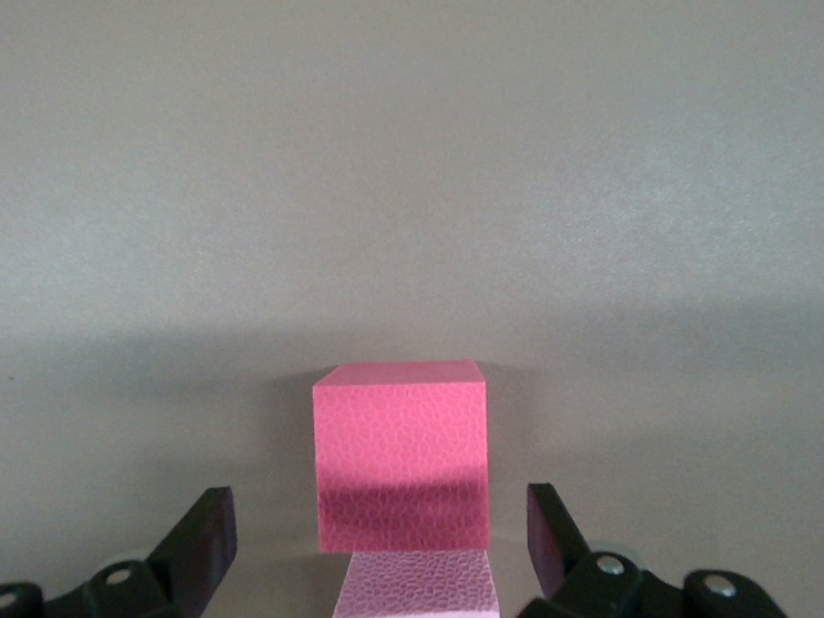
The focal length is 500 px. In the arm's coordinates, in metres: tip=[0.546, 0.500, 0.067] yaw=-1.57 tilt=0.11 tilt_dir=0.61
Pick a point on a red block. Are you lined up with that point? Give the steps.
Red block: pixel (401, 451)
Where the gripper would land: (383, 486)
Offset right in the picture ≈ 0.006 m
Offset up in the picture ≈ 0.012 m
Picture right, in the arm's axes = (cos(yaw), sin(yaw)) = (cos(-1.57), sin(-1.57)) = (0.001, -1.000)
Picture up, in the arm's axes = (-sin(yaw), cos(yaw)) = (1.000, 0.001)
Move = offset right × picture right + offset up × picture up = 0.006 × (0.001, -1.000) + 0.012 × (1.000, 0.001) = (0.012, -0.006) m
New position = tip + move = (0.546, 0.500) + (0.012, -0.006) = (0.558, 0.494) m
Length of the move = √(0.012² + (-0.006)²) = 0.013 m
Lined up (within 0.02 m)? 0.013 < 0.02, so yes
